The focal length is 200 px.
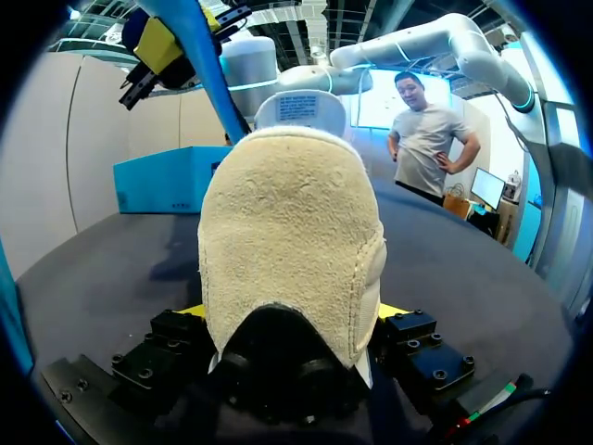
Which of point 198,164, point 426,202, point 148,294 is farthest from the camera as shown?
point 426,202

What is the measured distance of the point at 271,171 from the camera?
0.066m

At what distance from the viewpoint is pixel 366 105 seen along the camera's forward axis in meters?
1.585

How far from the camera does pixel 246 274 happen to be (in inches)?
2.63

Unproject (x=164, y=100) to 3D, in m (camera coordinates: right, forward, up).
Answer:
(-1.495, 1.521, 1.449)

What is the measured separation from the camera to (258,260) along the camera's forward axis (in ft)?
0.219

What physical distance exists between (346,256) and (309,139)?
0.143 ft

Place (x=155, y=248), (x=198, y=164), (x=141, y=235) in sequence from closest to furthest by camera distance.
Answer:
(x=155, y=248)
(x=141, y=235)
(x=198, y=164)

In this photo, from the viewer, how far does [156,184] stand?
35.2 centimetres

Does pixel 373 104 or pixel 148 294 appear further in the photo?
pixel 373 104

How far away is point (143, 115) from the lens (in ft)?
4.331

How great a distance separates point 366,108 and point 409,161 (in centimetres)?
103.5

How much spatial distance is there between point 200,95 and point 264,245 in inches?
109.49

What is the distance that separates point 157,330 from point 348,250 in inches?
3.58

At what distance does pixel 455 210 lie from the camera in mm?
1297

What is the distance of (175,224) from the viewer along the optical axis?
315 mm

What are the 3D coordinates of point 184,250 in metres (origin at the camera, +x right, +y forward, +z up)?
(-0.145, 0.229, -0.031)

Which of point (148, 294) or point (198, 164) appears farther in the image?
point (198, 164)

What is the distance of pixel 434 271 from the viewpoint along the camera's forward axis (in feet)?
0.610

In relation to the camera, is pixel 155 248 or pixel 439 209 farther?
pixel 439 209

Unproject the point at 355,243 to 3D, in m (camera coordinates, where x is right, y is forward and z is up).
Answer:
(0.022, 0.069, -0.006)

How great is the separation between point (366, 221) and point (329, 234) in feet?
0.053

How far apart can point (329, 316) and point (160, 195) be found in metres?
0.444
